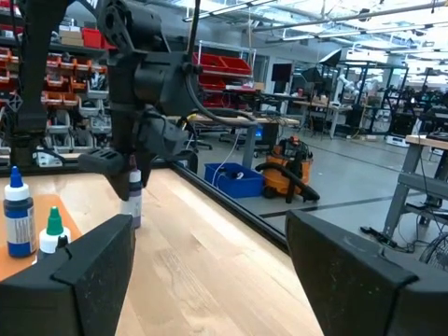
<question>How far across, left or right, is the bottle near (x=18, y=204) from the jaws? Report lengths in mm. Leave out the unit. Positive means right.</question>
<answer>-215</answer>
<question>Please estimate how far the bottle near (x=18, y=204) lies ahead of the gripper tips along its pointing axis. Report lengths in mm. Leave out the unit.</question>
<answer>233</answer>
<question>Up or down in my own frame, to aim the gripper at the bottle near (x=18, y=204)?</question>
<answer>down</answer>
